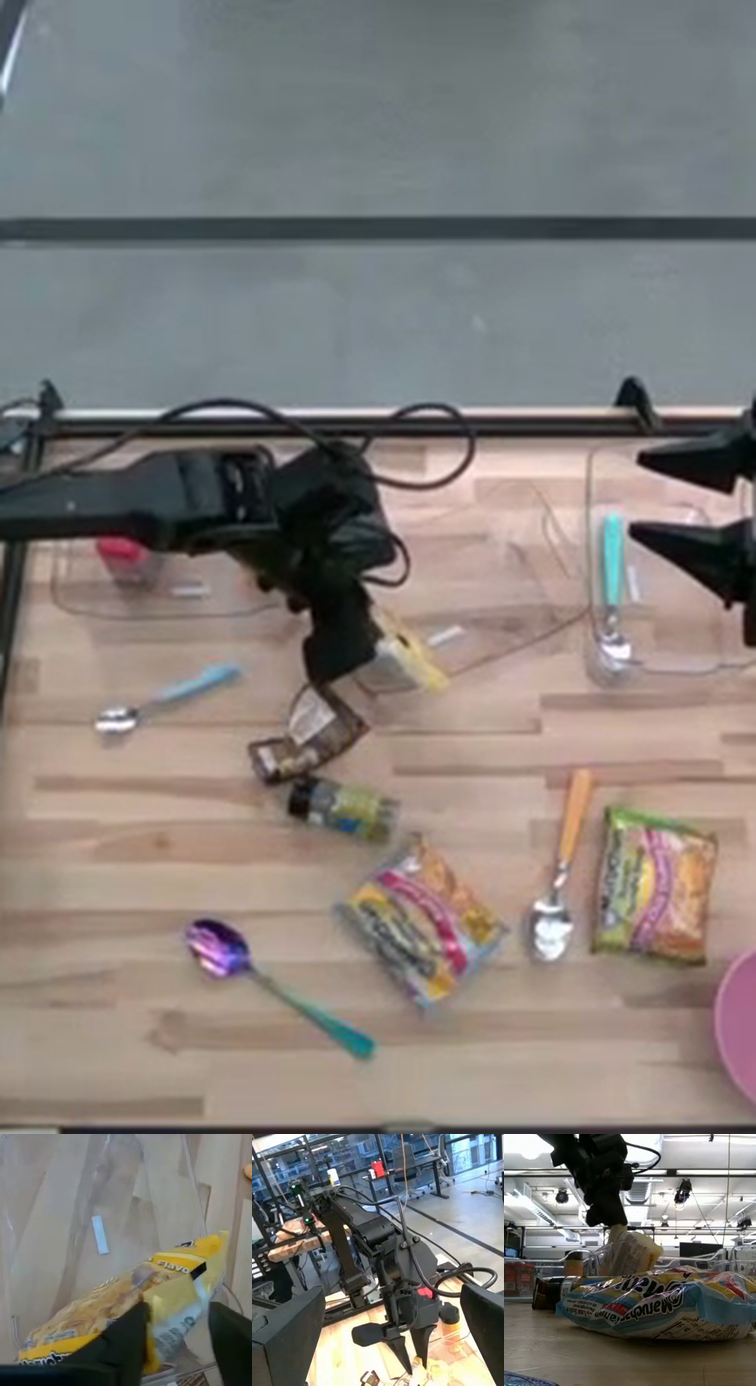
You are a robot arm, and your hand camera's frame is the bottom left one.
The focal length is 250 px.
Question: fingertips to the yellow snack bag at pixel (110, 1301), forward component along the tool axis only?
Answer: ~1.8 cm

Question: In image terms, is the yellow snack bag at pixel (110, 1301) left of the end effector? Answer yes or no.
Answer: Yes

